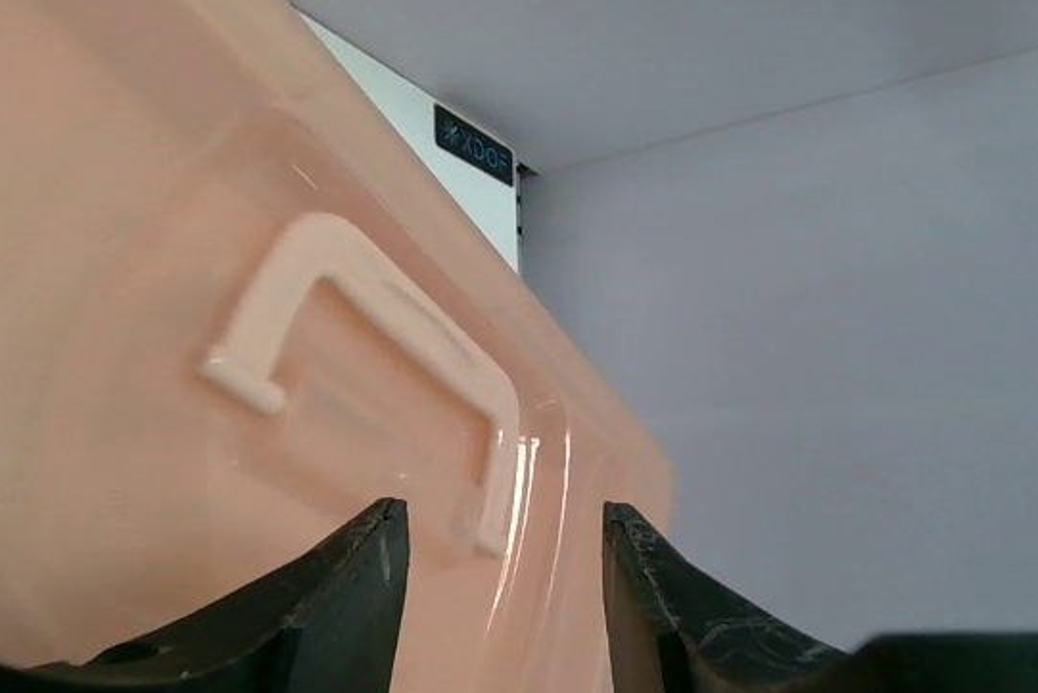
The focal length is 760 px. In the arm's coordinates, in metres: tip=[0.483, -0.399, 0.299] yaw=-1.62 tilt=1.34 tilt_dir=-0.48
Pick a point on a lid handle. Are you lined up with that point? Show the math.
Lid handle: at (403, 315)
Going straight down, the gripper lands at: (260, 529)
Gap right in the picture ≈ 0.033 m
Gap up in the picture ≈ 0.063 m
Picture right, in the arm's axes = (cos(yaw), sin(yaw)) = (cos(-1.62), sin(-1.62)) = (-0.049, -0.999)
Picture up, in the arm's axes = (-sin(yaw), cos(yaw)) = (0.999, -0.049)
Move = gap right · picture right + gap up · picture up = 0.033 · (-0.049, -0.999) + 0.063 · (0.999, -0.049) = (0.061, -0.036) m
Goal = tip + move = (0.483, -0.399) + (0.061, -0.036) = (0.544, -0.435) m
Distance to move = √(0.061² + (-0.036)²) = 0.071 m
Lined up (within 0.02 m)? 0.071 ≥ 0.02, so no
